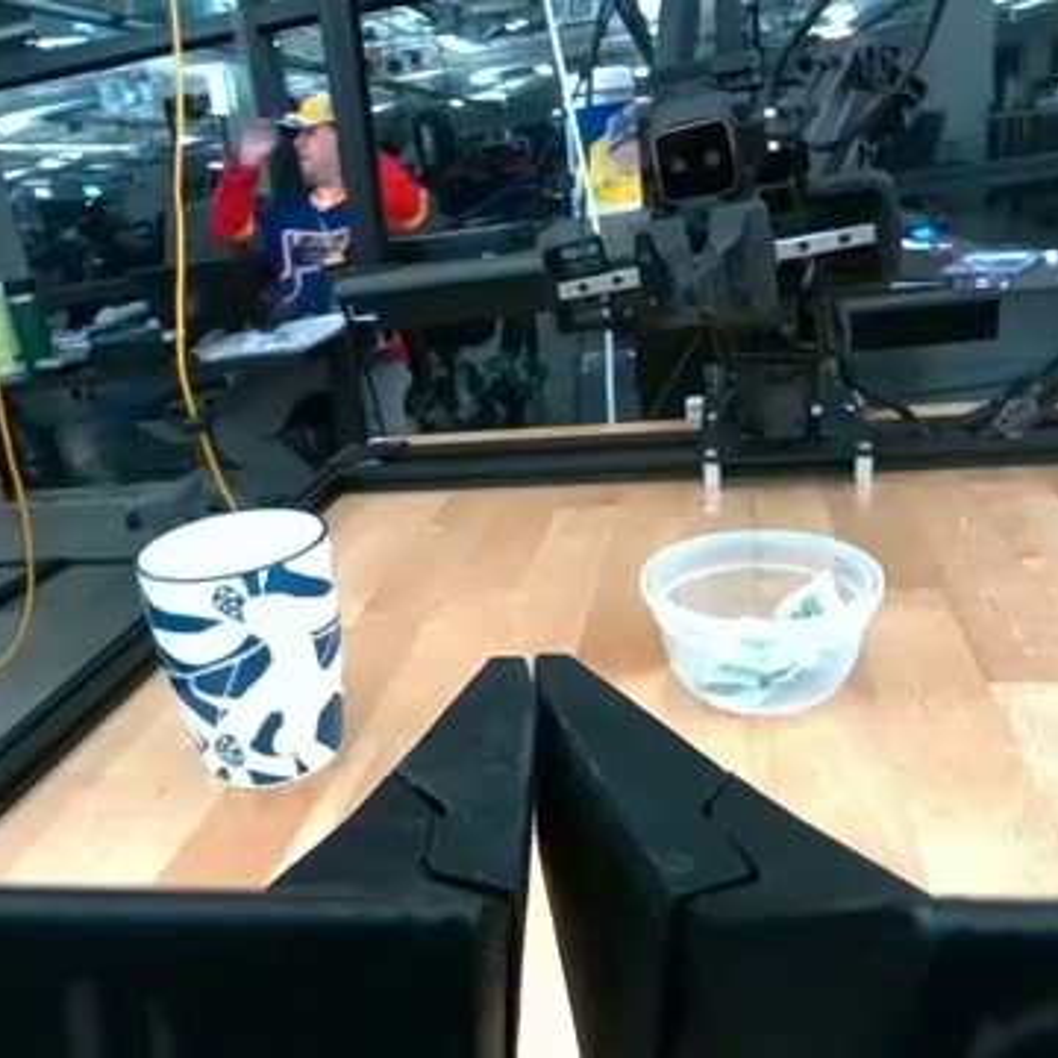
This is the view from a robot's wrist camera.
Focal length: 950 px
From the image, the width of the blue-and-white patterned cup is estimated at 75 mm.
In real life, the blue-and-white patterned cup is about 126 mm long.
The blue-and-white patterned cup has a depth from the camera of 382 mm.
